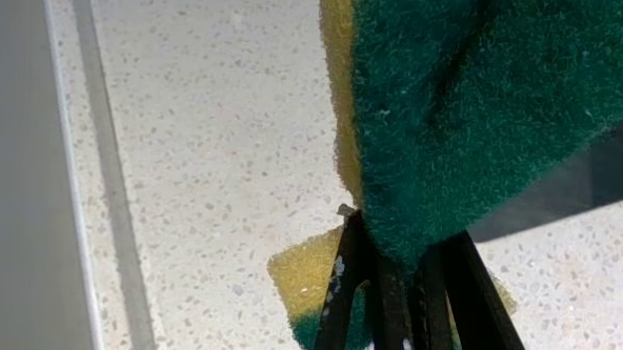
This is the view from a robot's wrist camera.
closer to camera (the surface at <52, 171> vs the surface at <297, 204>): surface at <52, 171>
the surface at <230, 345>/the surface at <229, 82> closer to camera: surface at <230, 345>
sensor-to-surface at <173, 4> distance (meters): 0.464
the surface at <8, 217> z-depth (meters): 0.259
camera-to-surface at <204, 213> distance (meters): 0.369
